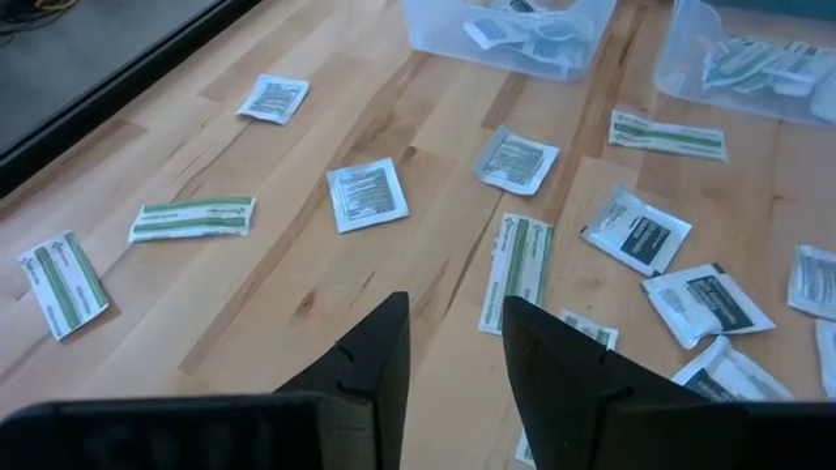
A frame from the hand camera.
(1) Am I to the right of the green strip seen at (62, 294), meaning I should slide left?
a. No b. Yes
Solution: b
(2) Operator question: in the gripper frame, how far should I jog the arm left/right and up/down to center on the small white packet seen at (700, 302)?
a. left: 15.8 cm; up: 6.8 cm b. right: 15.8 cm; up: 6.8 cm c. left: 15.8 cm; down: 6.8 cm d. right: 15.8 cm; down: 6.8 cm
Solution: d
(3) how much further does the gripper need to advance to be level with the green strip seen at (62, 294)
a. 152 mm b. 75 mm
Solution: a
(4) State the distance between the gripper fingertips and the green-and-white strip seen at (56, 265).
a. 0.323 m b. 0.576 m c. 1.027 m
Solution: a
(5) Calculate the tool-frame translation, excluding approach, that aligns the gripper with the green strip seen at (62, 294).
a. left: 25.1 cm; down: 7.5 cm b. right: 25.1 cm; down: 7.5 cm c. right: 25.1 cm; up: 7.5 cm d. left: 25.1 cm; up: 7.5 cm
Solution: a
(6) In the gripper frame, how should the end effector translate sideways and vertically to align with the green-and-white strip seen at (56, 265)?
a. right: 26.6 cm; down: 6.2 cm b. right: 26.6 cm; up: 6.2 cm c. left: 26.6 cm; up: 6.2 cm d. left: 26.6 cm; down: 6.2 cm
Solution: d
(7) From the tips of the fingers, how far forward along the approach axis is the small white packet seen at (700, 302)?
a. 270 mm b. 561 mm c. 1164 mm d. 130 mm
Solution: d
